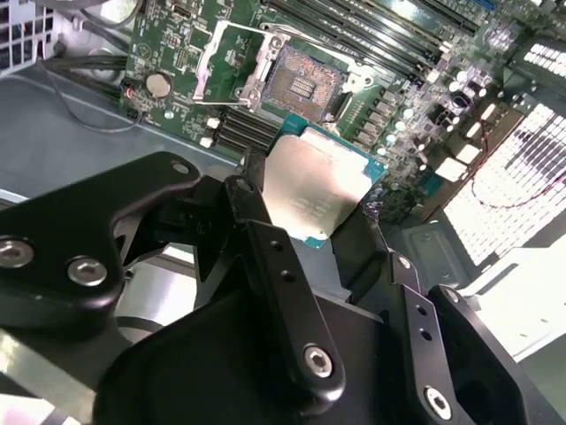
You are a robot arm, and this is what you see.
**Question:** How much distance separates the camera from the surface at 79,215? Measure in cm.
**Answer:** The surface at 79,215 sits about 7.3 centimetres away.

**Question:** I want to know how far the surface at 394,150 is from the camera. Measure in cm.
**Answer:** Estimated at 33.2 centimetres.

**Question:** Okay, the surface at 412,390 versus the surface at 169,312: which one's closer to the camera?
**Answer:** I'd say the surface at 412,390.

